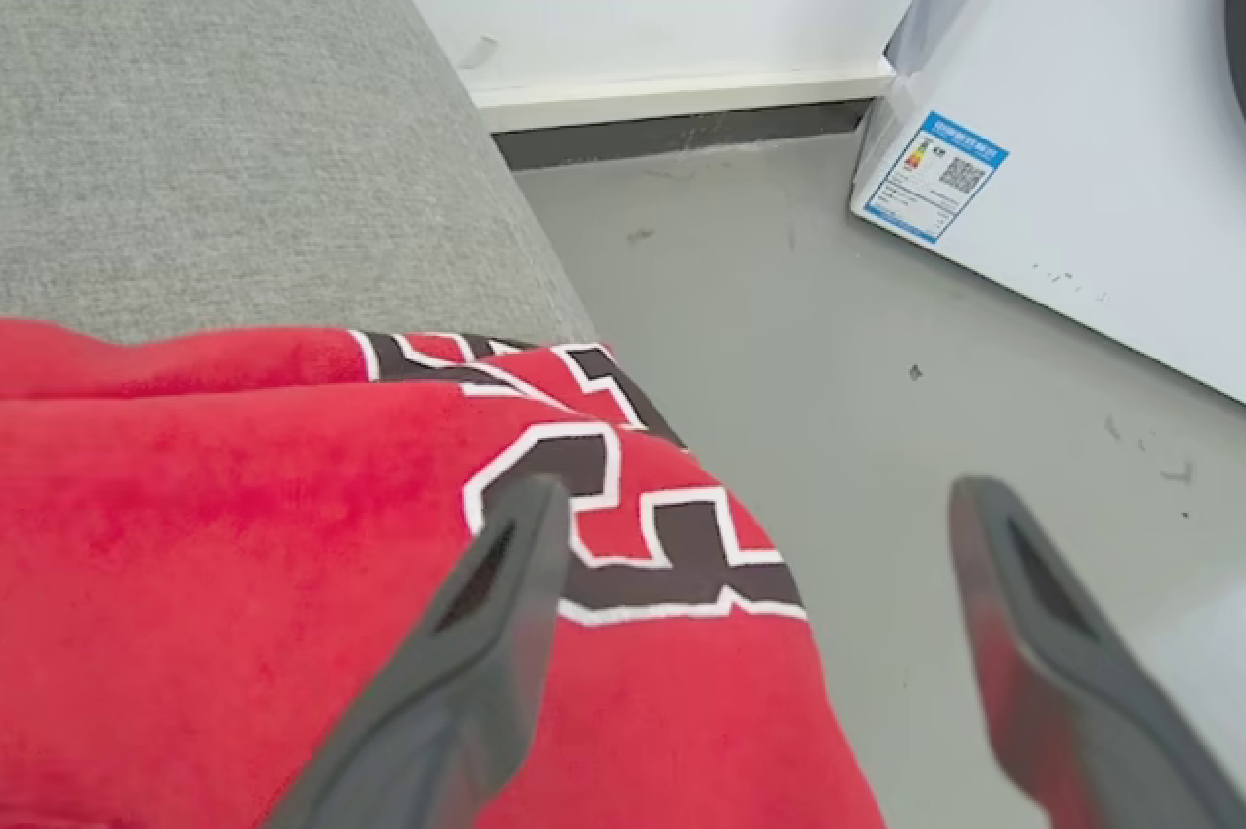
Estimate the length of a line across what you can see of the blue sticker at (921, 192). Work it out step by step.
Actual span ≈ 9.6 cm
Opposite edges: (892, 230), (970, 132)
Apparent span = √((970 − 892)² + (230 − 132)²) = 125 px
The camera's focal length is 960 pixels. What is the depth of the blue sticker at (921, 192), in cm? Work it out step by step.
Depth = focal length × actual span ÷ apparent span = 960 × 9.6 ÷ 125 = 73.7 cm
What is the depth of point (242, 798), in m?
0.124
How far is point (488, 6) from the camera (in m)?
0.578
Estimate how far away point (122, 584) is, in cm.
13.2
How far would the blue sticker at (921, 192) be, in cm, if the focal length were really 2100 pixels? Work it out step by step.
Depth = focal length × actual span ÷ apparent span = 2100 × 9.6 ÷ 125 = 161.3 cm
